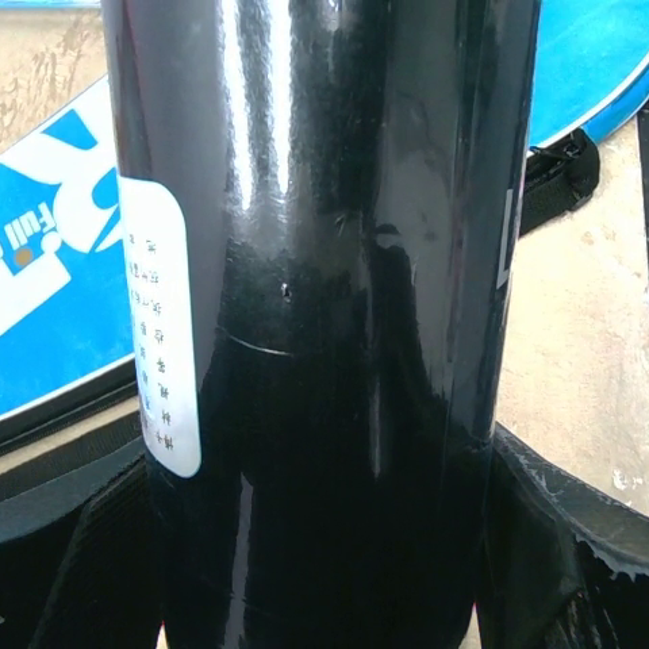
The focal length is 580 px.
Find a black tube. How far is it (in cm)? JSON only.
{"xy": [321, 118], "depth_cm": 6.6}
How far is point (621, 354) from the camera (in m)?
0.27
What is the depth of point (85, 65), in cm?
39.7
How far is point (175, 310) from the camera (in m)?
0.08
